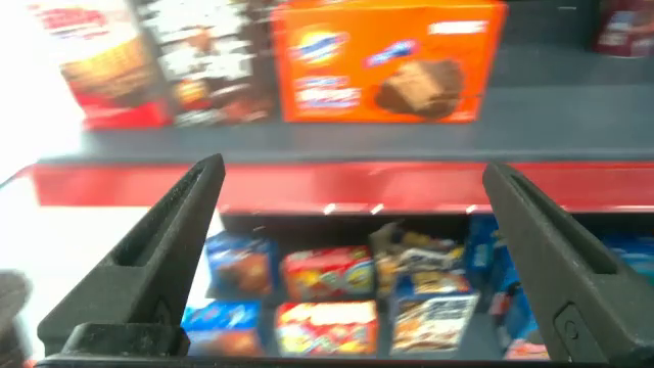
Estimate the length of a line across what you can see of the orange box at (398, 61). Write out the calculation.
Actual size: about 17.4 cm
Endpoints: (278, 61), (491, 61)
Apparent size = 491 - 278 = 213 px
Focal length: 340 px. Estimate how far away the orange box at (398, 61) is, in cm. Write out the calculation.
Depth = focal length * actual size / apparent size = 340 * 17.4 / 213 = 27.8 cm
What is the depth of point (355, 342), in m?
0.505
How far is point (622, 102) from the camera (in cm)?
34.1
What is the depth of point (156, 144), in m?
0.301
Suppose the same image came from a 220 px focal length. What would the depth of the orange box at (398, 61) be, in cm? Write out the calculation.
Depth = focal length * actual size / apparent size = 220 * 17.4 / 213 = 18.0 cm
